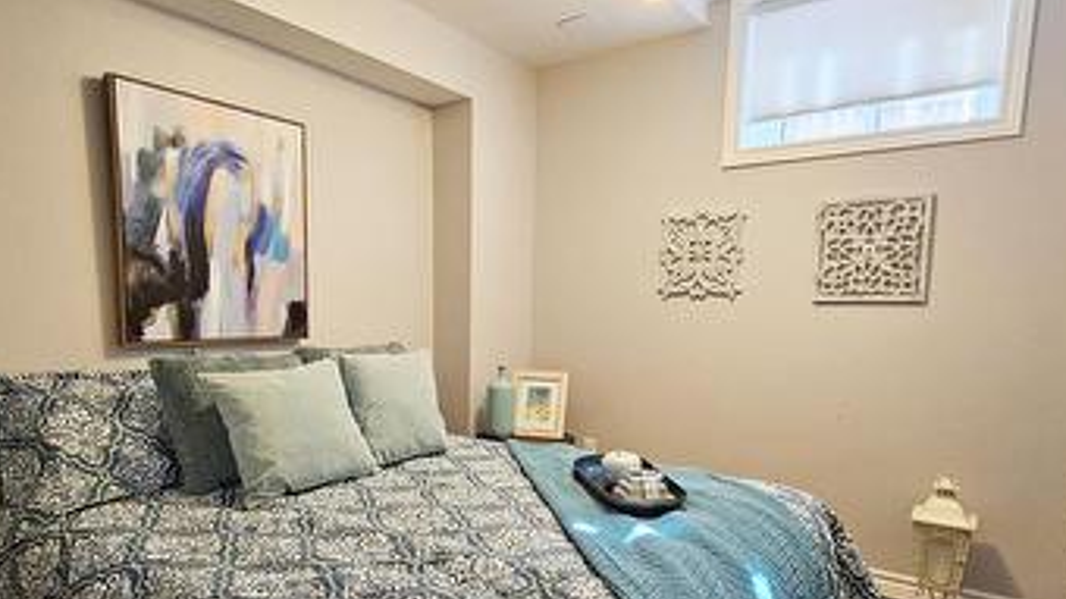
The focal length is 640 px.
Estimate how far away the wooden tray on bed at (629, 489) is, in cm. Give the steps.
Edges: (573, 478), (686, 493)
Physical size ~ 33.8 cm
Apparent size = sqrt((686 - 573)**2 + (493 - 478)**2) = 114 px
Depth = focal length * physical size / apparent size = 640 * 33.8 / 114 = 189.8 cm
